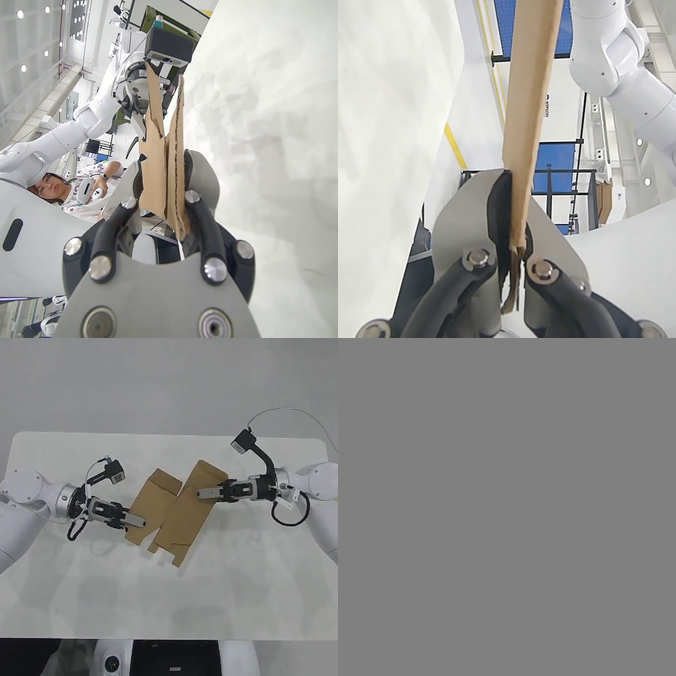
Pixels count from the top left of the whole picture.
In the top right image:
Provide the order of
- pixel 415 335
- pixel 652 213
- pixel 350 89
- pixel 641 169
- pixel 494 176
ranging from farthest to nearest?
pixel 641 169, pixel 652 213, pixel 350 89, pixel 494 176, pixel 415 335

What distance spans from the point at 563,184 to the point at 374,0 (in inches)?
143.60

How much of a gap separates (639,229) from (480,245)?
428mm

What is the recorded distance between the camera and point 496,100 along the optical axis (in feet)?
11.796

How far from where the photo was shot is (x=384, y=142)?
34.0 centimetres

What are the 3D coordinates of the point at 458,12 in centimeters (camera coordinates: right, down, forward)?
(-38.9, -126.5, 237.9)

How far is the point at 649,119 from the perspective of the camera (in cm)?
52.2

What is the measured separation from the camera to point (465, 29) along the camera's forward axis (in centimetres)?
252.9

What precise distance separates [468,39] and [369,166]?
257.9cm

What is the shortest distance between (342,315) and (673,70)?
254.29 inches

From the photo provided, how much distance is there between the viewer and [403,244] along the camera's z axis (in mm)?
379

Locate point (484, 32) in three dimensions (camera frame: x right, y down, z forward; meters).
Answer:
(-0.236, -1.414, 3.057)

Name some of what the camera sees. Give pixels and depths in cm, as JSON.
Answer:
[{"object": "carton", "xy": [537, 55], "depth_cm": 9.1}]

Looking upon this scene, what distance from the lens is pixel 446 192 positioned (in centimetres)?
211.2

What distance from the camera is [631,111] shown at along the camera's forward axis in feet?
1.725

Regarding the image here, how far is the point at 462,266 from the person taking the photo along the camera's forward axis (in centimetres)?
8.4

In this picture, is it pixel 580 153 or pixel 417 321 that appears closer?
pixel 417 321
